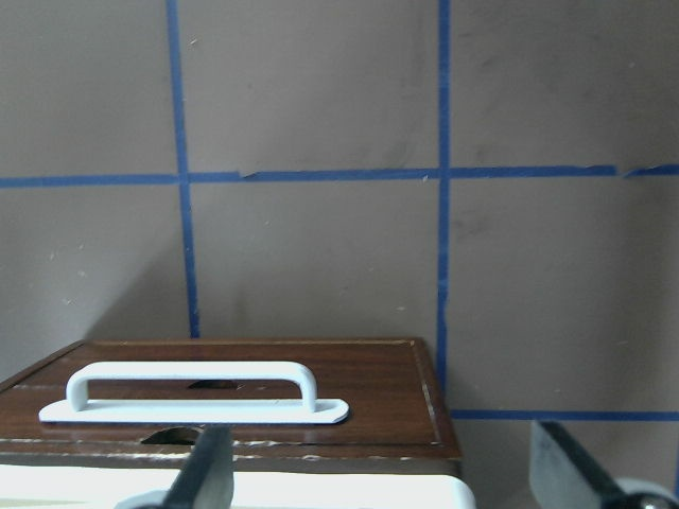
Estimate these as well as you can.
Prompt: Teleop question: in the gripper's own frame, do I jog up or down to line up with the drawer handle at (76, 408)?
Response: Down

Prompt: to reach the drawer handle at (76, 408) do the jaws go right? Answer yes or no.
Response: No

